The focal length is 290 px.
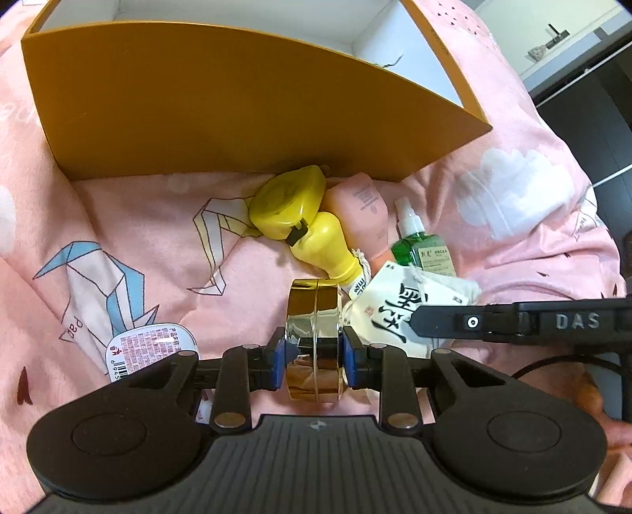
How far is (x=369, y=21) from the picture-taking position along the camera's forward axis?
26.7cm

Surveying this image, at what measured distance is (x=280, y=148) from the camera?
178mm

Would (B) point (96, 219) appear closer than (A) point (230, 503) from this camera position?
No

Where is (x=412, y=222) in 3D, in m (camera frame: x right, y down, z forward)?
(0.084, -0.037, 0.251)

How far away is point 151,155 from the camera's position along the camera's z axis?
146 millimetres

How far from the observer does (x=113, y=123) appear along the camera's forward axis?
10.6 centimetres

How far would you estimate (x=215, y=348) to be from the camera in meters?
0.163

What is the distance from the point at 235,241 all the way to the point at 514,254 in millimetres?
282

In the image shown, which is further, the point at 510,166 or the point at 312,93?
the point at 510,166

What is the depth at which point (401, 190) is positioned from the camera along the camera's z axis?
0.272 meters

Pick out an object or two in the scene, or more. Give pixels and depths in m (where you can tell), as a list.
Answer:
- white labelled pack (152, 348)
- pink blanket (119, 222): 0.150 m
- orange box (221, 119): 0.134 m
- round gold tin (314, 316): 0.142 m
- yellow fan-like gadget (294, 212): 0.185 m
- white cloth pouch (399, 312): 0.181 m

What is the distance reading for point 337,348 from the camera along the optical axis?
0.133 meters

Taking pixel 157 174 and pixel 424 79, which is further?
pixel 424 79

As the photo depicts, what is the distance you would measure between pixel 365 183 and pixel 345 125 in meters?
0.053

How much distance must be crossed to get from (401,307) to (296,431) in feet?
0.456

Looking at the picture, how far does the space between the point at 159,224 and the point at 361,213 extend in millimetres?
135

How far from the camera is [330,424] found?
60mm

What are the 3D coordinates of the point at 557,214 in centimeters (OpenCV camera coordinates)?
(26.9, -5.6, 24.5)
